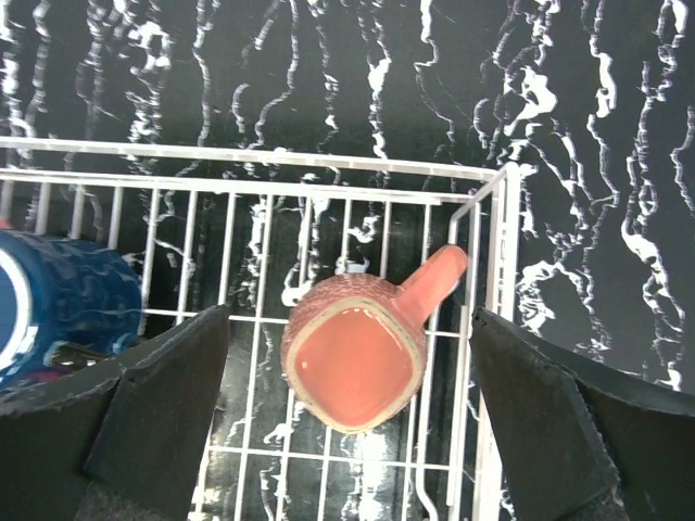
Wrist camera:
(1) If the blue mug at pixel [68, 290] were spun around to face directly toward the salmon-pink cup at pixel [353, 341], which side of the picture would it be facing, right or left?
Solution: right
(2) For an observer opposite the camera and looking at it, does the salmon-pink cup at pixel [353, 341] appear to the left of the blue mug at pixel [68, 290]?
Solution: yes
